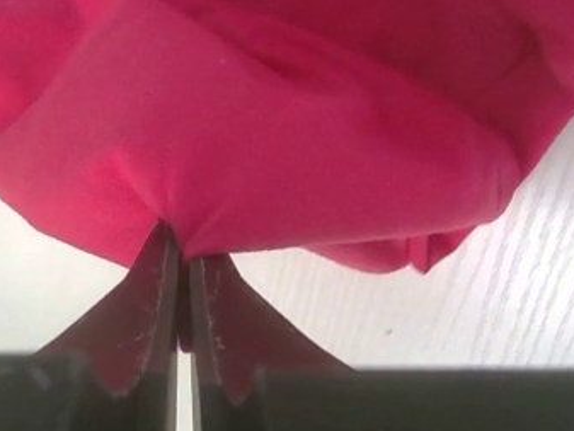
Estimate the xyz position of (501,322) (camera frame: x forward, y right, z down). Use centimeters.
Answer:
(27.3, 8.1, 4.1)

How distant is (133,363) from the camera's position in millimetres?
74

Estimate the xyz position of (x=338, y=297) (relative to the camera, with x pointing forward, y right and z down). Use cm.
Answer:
(31.0, 2.2, 3.6)

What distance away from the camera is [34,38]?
0.20 meters

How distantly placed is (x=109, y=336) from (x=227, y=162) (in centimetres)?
6.7

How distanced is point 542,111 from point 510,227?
0.160 ft

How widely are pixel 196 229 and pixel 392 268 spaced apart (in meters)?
0.16

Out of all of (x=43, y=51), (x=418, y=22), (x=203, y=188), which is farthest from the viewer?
(x=418, y=22)

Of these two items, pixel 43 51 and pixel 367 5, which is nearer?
pixel 43 51

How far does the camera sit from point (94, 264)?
1.301 feet

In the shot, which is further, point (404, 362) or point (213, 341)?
point (404, 362)

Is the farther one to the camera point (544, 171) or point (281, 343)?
point (544, 171)

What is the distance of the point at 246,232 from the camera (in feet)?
0.46

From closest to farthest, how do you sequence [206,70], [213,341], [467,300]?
[213,341]
[206,70]
[467,300]

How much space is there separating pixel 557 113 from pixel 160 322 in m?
0.18

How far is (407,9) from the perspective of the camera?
234 mm

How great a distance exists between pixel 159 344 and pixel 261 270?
0.25 m

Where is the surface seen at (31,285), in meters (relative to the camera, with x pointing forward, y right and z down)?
(0.441, -0.176, 0.049)

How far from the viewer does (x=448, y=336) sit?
287 millimetres

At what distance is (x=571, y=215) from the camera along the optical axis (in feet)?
0.81

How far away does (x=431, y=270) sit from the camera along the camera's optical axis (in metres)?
0.28

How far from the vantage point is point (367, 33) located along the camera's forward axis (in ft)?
0.80
